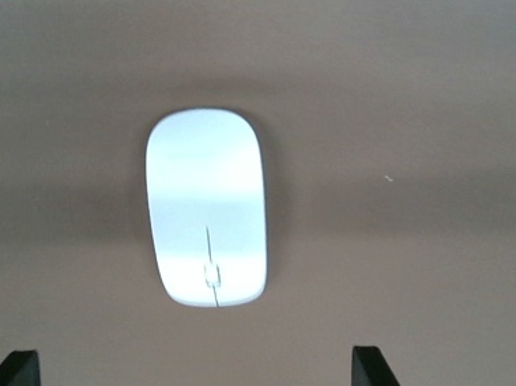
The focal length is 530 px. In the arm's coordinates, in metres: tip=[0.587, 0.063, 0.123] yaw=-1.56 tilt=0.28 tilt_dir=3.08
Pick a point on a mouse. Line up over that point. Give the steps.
Mouse: at (204, 163)
Going straight down, the gripper lands at: (215, 199)
Error right in the image ≈ -0.005 m
Error up in the image ≈ 0.019 m
Image right, in the arm's axes = (cos(yaw), sin(yaw)) = (cos(-1.56), sin(-1.56)) = (0.011, -1.000)
Image up, in the arm's axes = (-sin(yaw), cos(yaw)) = (1.000, 0.011)
Move = error right × image right + error up × image up = -0.005 × (0.011, -1.000) + 0.019 × (1.000, 0.011) = (0.019, 0.005) m
New position = tip + move = (0.587, 0.063) + (0.019, 0.005) = (0.606, 0.068) m
Distance to move = √(0.019² + 0.005²) = 0.01965 m
Lined up before the move (within 0.02 m)? 0.01965 < 0.02, so yes
